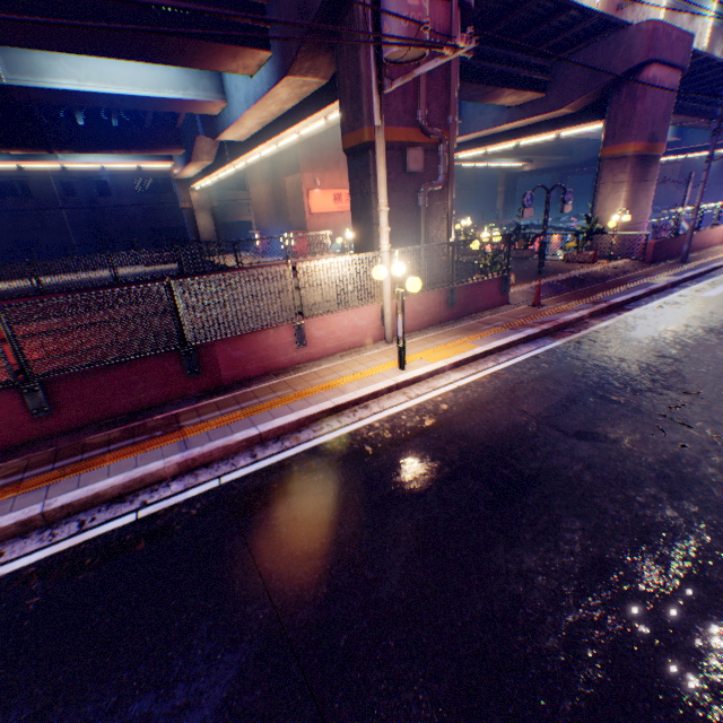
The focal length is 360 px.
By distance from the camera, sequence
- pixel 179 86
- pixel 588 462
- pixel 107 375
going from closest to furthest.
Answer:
pixel 588 462, pixel 107 375, pixel 179 86

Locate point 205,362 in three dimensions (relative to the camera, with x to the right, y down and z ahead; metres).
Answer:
(-3.05, 0.01, 7.05)

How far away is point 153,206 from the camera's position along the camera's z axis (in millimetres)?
41281

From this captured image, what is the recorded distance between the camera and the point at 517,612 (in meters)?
3.16

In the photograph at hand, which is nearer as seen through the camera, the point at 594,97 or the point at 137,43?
the point at 137,43

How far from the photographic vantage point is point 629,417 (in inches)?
228

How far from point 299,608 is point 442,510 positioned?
6.15ft

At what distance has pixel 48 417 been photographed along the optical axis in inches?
234

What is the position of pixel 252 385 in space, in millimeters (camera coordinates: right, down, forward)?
(-2230, 497, 7395)

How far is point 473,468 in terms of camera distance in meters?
4.93

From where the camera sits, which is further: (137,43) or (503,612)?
(137,43)

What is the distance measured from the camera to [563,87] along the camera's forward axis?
55.8ft

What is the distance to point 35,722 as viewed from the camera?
269 cm

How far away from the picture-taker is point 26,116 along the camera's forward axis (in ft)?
65.2

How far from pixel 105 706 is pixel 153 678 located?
323mm

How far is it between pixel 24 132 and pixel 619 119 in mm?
30378

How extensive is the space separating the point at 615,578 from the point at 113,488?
5858 millimetres

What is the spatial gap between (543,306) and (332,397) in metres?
8.15

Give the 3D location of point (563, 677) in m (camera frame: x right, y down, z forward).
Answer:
(1.51, 2.37, 2.71)

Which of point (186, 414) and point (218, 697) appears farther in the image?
point (186, 414)

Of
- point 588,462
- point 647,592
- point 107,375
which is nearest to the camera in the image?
point 647,592

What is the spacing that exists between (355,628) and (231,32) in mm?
14280

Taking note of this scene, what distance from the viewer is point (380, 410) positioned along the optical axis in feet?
21.4
